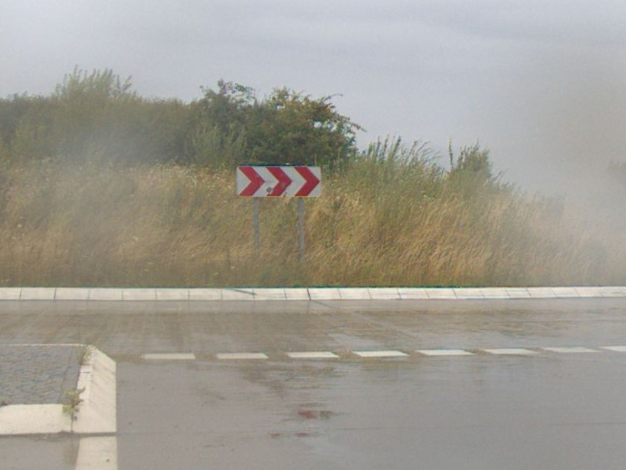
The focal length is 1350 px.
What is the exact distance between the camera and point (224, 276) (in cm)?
2292

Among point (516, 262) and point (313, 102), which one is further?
point (313, 102)

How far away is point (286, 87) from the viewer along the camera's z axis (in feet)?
139

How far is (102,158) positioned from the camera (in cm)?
3254

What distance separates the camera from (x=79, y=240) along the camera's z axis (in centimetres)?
2474

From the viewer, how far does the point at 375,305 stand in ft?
70.8

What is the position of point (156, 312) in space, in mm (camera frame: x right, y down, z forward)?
(-2422, 1153, 21217)

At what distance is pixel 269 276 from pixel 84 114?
17.2 meters

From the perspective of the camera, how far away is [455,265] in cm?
2382

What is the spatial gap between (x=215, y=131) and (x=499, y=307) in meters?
16.6

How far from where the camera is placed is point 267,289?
70.3ft

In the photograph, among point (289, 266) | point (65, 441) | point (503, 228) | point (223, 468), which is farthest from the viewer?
point (503, 228)

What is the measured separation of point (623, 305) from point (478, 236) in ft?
12.0

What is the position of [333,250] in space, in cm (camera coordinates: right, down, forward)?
(37, 26, 2393)

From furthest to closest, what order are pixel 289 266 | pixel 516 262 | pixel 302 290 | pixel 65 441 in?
pixel 516 262, pixel 289 266, pixel 302 290, pixel 65 441

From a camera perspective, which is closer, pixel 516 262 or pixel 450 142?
pixel 516 262

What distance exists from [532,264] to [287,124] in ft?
51.8

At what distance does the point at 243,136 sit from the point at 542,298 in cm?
1675

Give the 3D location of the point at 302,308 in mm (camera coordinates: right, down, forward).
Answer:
(-157, 1109, 21448)

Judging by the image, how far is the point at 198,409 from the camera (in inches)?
418

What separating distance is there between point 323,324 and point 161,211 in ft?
11.5

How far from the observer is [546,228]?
1092 inches
